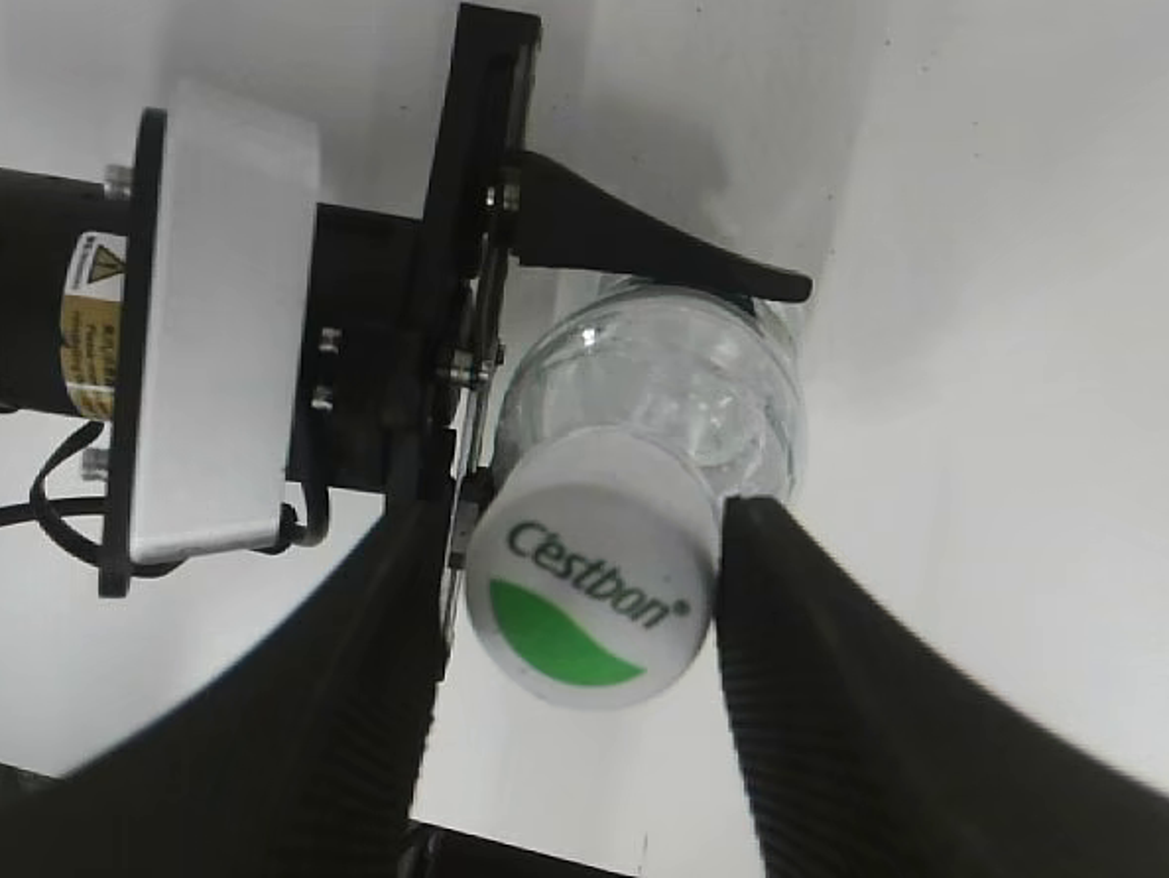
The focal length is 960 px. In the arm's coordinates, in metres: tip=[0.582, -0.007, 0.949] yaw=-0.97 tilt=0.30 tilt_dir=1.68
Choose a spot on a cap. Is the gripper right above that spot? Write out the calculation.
Cap: pixel (589, 595)
Where the gripper would land: (579, 571)
Gap right in the image ≈ 0.003 m
Gap up in the image ≈ 0.001 m
Image right, in the arm's axes = (cos(yaw), sin(yaw)) = (cos(-0.97), sin(-0.97)) = (0.565, -0.825)
Image up, in the arm's axes = (-sin(yaw), cos(yaw)) = (0.825, 0.565)
Move = gap right × image right + gap up × image up = 0.003 × (0.565, -0.825) + 0.001 × (0.825, 0.565) = (0.003, -0.002) m
Goal = tip + move = (0.582, -0.007) + (0.003, -0.002) = (0.585, -0.009) m
Length of the move = √(0.003² + (-0.002)²) = 0.004 m
Lined up (within 0.02 m)? 0.004 < 0.02, so yes
